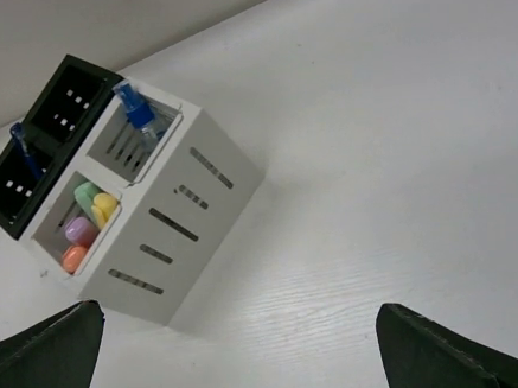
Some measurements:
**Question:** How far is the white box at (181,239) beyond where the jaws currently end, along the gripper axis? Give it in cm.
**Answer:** around 21.2 centimeters

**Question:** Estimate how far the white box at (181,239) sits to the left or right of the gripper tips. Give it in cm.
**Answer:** left 5.3 centimeters

